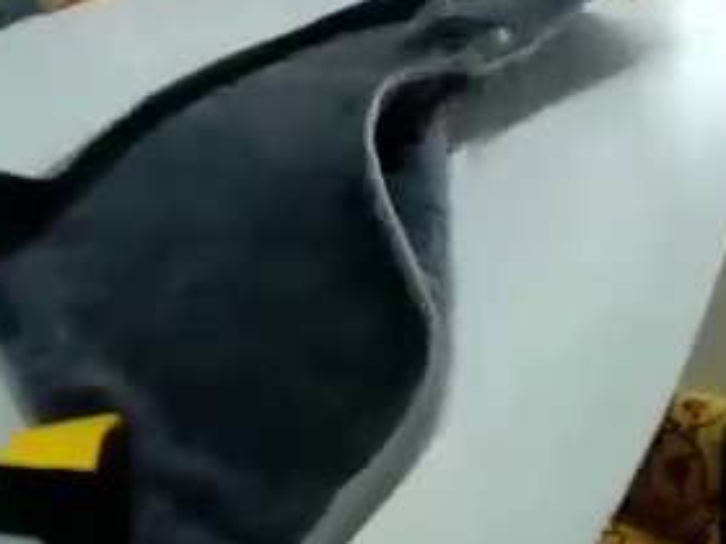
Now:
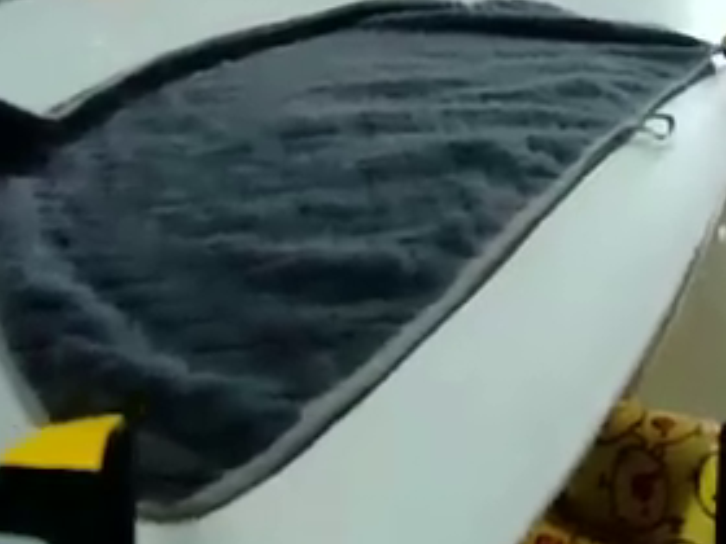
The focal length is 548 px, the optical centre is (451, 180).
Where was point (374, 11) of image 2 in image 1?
[368, 12]
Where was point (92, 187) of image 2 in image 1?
[100, 252]
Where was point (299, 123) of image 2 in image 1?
[303, 154]
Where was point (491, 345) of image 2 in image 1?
[519, 394]
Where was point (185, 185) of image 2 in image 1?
[194, 239]
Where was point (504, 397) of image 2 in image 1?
[535, 450]
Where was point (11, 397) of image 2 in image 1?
hidden
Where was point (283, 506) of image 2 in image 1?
out of view
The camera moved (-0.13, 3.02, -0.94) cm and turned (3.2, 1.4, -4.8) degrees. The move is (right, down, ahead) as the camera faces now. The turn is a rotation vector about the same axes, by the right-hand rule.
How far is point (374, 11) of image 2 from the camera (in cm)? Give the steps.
Same point in image 1: (368, 12)
Lens distortion: too large to triangulate
Depth by eye ≈ 56.5 cm
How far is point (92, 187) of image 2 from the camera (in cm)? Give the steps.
Same point in image 1: (100, 252)
Lens distortion: too large to triangulate
Depth by eye ≈ 24.2 cm
